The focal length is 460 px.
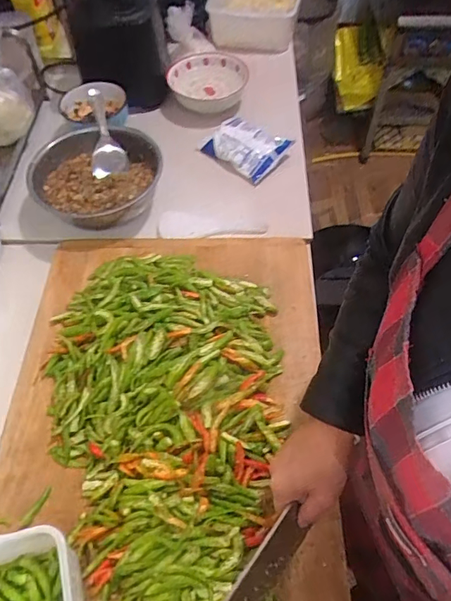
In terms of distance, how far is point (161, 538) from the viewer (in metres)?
0.520

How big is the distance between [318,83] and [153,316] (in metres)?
1.798

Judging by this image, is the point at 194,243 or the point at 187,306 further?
the point at 194,243

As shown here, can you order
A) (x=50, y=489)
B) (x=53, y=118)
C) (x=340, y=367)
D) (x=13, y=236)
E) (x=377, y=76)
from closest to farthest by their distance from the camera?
(x=340, y=367) → (x=50, y=489) → (x=13, y=236) → (x=53, y=118) → (x=377, y=76)

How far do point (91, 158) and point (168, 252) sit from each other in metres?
0.286

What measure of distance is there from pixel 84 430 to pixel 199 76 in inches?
31.23

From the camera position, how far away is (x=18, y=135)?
978mm

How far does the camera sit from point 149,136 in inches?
37.07

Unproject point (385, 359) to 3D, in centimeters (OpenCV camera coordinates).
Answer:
(10.5, 3.9, 30.0)

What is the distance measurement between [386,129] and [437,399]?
7.145 ft

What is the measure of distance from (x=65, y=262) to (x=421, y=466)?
0.678 m

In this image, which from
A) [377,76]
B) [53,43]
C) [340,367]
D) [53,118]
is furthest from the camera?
[377,76]

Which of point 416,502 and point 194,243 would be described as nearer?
point 416,502

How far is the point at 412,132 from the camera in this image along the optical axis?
2.246 metres

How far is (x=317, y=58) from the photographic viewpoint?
6.404 ft

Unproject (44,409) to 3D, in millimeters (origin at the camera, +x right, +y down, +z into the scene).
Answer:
(-258, 155, 650)

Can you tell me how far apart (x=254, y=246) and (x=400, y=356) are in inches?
20.85

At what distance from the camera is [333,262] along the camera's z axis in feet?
5.342

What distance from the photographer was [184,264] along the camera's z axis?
76.3 centimetres

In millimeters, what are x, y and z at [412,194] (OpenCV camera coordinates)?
(183, -104, 447)

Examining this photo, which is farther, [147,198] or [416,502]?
[147,198]

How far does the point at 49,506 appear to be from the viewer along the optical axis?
22.72 inches

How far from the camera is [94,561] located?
53.1 cm
